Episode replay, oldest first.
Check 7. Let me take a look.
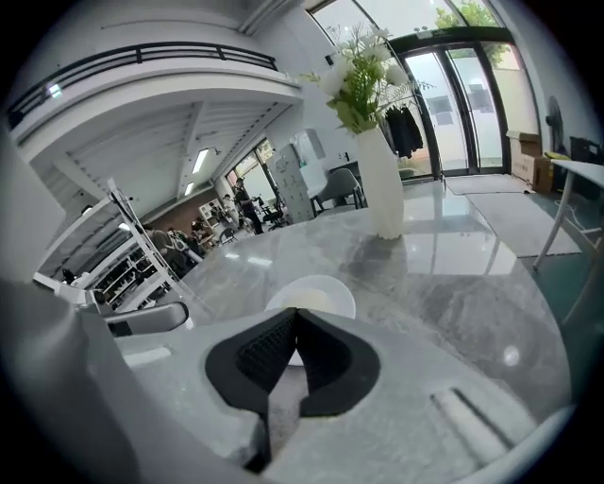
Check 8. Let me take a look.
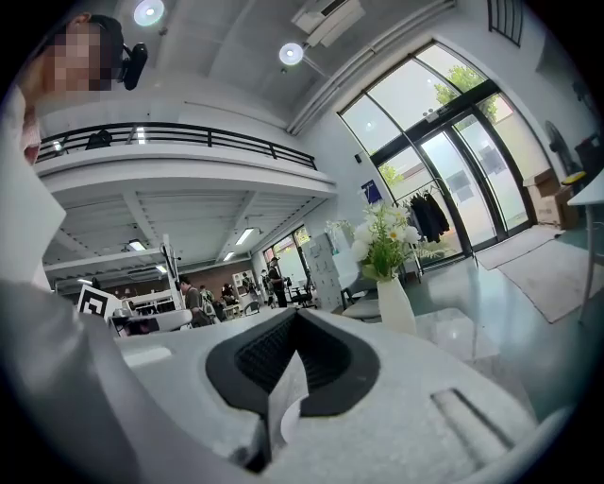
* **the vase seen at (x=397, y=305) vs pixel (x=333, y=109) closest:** vase seen at (x=397, y=305)
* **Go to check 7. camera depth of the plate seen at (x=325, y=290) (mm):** 234
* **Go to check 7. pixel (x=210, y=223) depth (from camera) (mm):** 4736
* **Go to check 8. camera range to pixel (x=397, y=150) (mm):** 2280
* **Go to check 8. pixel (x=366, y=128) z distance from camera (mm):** 2640
